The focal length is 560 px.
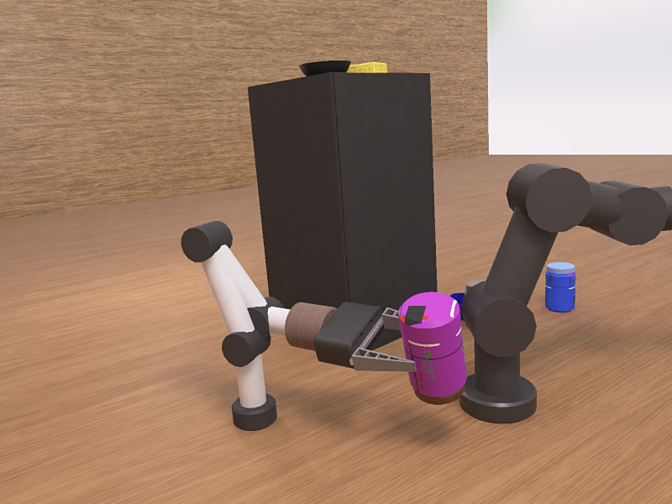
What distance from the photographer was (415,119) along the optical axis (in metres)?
1.20

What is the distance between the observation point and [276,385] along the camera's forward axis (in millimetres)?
1067

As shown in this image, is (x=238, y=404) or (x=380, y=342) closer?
(x=238, y=404)

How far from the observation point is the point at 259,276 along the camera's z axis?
6.117ft

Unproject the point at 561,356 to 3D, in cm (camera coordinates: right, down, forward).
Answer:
(44.2, 20.5, 109.8)

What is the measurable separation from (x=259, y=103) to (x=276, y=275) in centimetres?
38.4

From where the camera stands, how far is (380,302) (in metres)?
1.19

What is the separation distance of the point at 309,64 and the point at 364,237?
375 mm

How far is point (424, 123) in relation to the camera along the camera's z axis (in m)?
1.22

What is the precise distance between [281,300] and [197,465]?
1.714 ft

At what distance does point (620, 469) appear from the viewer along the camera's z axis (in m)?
0.75

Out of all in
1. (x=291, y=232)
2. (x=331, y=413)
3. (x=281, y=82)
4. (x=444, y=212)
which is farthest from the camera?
(x=444, y=212)

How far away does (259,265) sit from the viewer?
6.609 ft

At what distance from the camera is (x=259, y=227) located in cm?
281.4

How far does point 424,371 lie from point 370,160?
508 millimetres

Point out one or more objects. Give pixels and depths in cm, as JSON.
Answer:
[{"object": "bowl", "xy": [324, 67], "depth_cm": 115.2}, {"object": "jar", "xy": [434, 347], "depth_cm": 72.9}]

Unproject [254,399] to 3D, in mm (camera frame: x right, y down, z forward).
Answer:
(-132, 240, 911)

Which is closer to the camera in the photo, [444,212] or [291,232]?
[291,232]
